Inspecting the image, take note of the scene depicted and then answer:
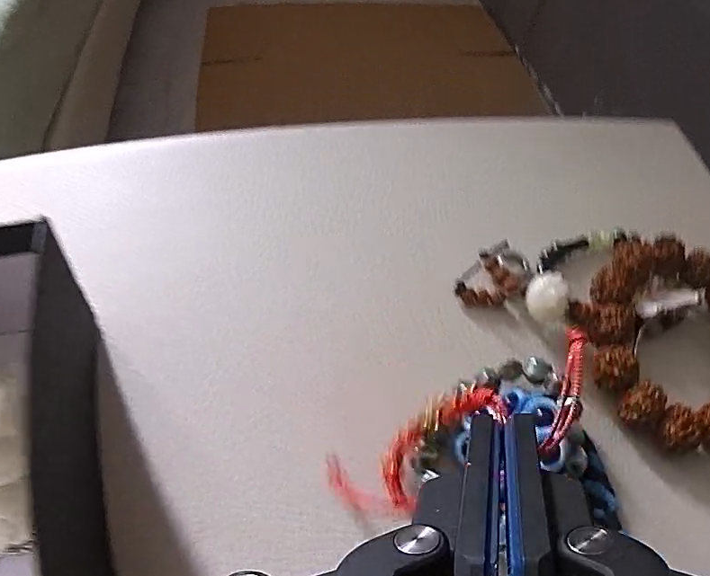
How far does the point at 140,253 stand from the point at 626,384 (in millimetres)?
195

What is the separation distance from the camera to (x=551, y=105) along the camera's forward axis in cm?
100.0

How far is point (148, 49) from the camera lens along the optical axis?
1.026 meters

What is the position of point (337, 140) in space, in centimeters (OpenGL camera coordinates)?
(-1.0, 6.9, -25.7)

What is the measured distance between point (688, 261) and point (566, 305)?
0.217 feet

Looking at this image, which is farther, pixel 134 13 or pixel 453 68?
pixel 453 68

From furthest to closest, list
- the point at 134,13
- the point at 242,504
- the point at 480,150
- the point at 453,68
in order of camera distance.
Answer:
1. the point at 453,68
2. the point at 134,13
3. the point at 480,150
4. the point at 242,504

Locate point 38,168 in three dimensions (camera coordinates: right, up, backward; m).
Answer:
(-0.159, 0.056, -0.235)

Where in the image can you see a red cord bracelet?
[444,436]

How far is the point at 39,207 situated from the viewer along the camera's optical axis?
0.733 ft

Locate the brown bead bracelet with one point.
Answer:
(683, 350)

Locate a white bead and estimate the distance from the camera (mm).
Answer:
(548,292), 194 mm

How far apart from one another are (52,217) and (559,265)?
226mm

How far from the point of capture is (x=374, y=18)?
113.8cm

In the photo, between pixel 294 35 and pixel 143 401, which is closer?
pixel 143 401

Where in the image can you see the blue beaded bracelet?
[588, 472]

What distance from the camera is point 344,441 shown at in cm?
17.9

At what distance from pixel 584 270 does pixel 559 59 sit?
88.8 cm

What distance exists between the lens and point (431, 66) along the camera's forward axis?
1044mm

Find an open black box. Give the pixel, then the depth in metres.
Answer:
(71,382), 0.155 metres

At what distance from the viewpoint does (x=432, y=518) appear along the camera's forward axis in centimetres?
8.9

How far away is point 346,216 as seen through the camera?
0.232 m
